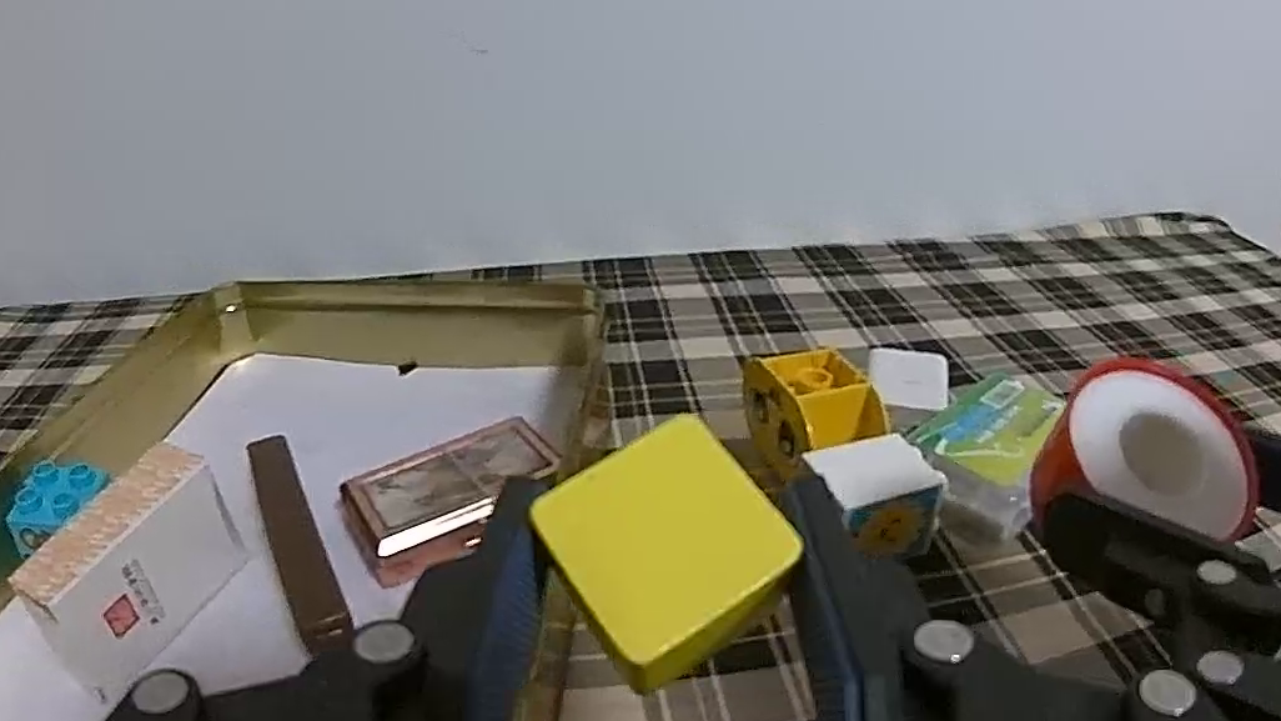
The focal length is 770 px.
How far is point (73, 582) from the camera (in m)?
0.150
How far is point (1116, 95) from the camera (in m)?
0.518
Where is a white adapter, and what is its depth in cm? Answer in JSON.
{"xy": [910, 379], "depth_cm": 31.5}
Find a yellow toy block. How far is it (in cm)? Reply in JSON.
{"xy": [810, 407], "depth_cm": 26.1}
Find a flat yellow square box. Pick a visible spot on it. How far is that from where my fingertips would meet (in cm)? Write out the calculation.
Where the fingertips would meet: at (661, 505), depth ~ 13.1 cm
Flat yellow square box: at (667, 547), depth ~ 11.1 cm
Forward = object depth - fingertip depth = 11.1 - 13.1 = -2.0 cm
Right of the fingertips ~ 0.1 cm
Down from the fingertips ~ 0.2 cm
Distance = sqrt(forward**2 + right**2 + down**2) = sqrt((-2.0)**2 + 0.1**2 + 0.2**2) = 2.0 cm
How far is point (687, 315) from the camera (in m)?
0.422
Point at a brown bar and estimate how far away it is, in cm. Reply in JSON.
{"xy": [295, 557], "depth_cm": 19.8}
